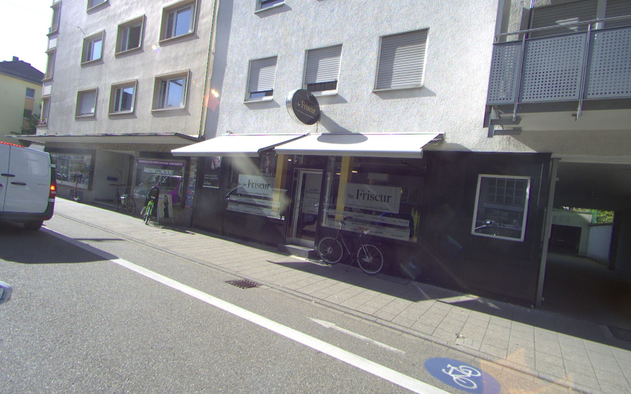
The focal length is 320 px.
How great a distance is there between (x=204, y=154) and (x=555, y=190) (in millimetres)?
7842

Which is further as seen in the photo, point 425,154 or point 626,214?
point 626,214

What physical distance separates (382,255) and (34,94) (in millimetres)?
56887

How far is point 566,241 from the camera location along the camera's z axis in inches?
998

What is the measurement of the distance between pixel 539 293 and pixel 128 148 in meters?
15.4

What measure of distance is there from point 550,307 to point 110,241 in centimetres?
979

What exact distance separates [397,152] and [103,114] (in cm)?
1565

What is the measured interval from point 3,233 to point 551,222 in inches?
450

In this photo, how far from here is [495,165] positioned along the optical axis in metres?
6.40

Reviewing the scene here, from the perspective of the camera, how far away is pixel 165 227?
11.1m

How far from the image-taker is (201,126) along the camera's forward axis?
11.4m

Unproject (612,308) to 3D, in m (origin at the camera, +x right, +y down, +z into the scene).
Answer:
(6.33, 2.11, 6.94)

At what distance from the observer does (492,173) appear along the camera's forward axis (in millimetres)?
6451

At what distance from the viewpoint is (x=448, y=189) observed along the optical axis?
6.88 metres

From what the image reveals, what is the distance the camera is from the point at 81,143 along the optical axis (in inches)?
662

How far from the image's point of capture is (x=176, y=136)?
1047 cm

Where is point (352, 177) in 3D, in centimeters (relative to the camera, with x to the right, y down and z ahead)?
(92, -72, 843)

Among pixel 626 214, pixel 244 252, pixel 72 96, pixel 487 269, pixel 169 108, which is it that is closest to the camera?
pixel 487 269

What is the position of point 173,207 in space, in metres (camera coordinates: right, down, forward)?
(-5.35, 0.08, 12.08)

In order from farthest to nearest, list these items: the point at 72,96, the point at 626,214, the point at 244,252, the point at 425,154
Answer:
1. the point at 72,96
2. the point at 626,214
3. the point at 244,252
4. the point at 425,154

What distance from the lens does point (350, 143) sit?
7081 mm

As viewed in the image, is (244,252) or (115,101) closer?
(244,252)

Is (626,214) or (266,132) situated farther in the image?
(626,214)
